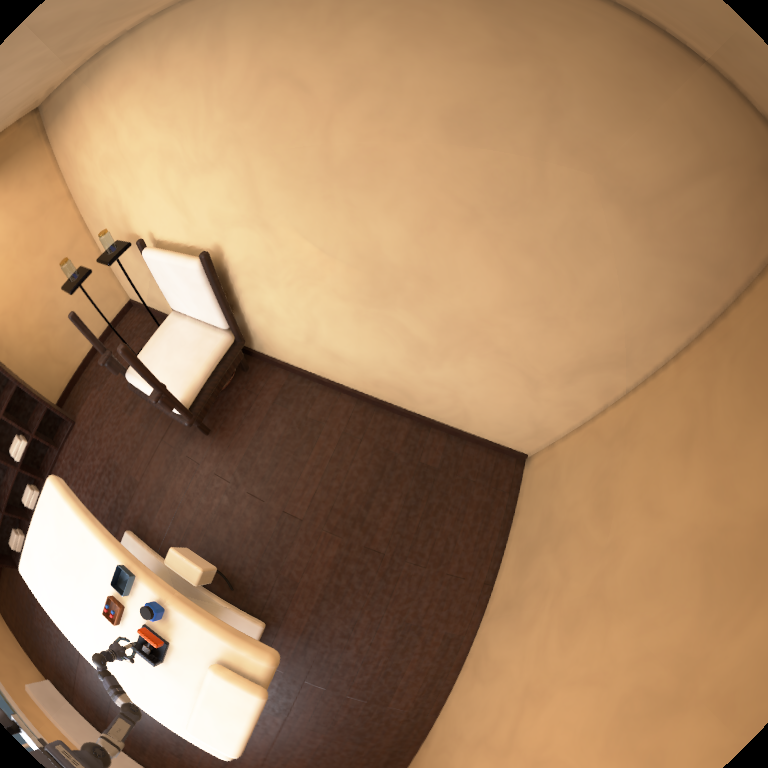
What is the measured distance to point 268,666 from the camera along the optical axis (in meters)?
0.957

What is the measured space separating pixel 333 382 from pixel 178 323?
140.7cm

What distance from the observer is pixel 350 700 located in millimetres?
1368

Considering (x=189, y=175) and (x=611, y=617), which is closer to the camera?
(x=611, y=617)

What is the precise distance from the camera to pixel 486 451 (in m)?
2.419

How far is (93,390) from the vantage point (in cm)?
226.8

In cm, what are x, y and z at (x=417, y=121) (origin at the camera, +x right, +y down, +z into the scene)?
(10.8, -84.3, 73.6)

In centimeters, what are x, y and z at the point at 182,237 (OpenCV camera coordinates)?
(-134.1, -97.5, 158.8)

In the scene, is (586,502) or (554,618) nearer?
(554,618)

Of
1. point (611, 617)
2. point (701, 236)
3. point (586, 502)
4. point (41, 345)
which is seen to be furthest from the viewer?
point (41, 345)

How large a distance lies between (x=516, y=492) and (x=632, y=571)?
1.471 meters

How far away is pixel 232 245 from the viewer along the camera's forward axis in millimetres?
1529

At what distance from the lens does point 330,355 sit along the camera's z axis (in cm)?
217.7

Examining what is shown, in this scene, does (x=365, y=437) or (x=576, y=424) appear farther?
(x=365, y=437)

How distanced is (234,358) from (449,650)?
108.39 inches

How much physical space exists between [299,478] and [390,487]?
685mm

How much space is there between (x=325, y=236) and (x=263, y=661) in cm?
204.8

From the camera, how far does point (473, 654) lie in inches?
60.92

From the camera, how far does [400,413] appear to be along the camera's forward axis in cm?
247.6

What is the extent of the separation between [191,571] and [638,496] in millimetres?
2409

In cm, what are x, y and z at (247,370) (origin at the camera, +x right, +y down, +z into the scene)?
(-121.3, -12.0, 256.0)

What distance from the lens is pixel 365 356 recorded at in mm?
2022

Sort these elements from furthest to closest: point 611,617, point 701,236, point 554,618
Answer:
1. point 554,618
2. point 611,617
3. point 701,236
